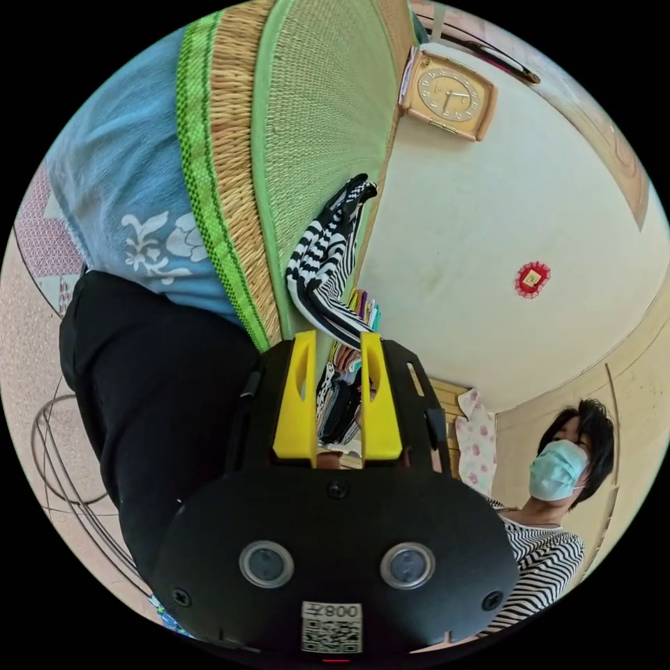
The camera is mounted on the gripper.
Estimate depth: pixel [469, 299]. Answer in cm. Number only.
126.0
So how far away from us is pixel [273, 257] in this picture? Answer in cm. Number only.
17.0
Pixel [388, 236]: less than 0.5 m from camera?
no
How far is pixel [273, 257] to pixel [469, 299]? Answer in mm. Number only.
1535
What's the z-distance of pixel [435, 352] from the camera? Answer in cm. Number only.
187.7
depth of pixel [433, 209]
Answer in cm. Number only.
87.9
